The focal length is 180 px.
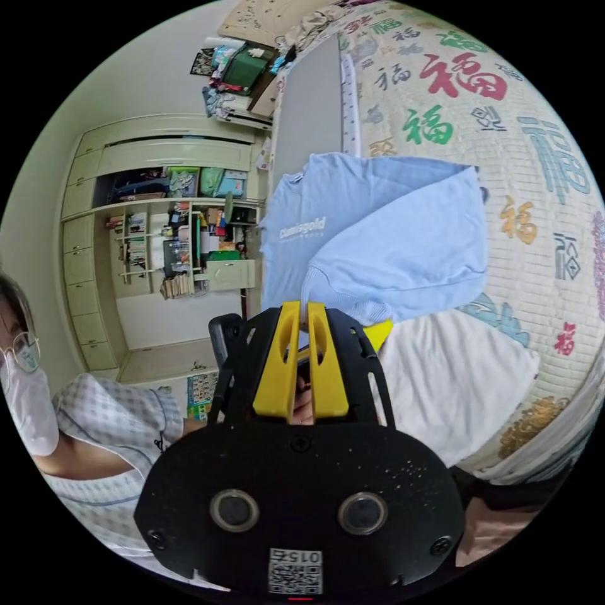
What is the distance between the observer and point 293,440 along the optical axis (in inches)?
1.80

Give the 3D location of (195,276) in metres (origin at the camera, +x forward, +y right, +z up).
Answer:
(1.976, -1.376, 0.377)

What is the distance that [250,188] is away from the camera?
190.0cm

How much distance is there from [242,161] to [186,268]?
5.052 ft

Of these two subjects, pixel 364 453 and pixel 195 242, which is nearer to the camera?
pixel 364 453

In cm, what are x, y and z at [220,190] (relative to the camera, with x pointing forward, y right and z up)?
(179.3, -105.0, 145.7)

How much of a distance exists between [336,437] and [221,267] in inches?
92.49

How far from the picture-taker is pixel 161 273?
2093 mm

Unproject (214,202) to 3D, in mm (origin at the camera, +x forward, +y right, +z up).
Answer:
(1748, -1078, 1242)

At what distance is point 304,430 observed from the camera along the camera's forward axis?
48mm

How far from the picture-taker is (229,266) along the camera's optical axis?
2126mm

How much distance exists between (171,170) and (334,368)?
2.62 metres

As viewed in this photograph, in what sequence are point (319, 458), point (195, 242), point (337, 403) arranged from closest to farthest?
point (319, 458)
point (337, 403)
point (195, 242)

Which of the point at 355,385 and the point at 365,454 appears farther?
the point at 355,385

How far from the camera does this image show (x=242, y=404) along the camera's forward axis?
0.195ft

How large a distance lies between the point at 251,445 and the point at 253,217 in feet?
7.71

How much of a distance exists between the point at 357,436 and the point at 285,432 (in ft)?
0.07

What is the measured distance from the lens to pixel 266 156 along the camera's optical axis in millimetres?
1391

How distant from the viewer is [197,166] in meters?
1.48

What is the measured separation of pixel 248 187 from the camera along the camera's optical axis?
1.89 metres

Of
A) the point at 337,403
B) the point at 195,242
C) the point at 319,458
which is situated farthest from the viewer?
the point at 195,242

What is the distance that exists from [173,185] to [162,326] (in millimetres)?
2049
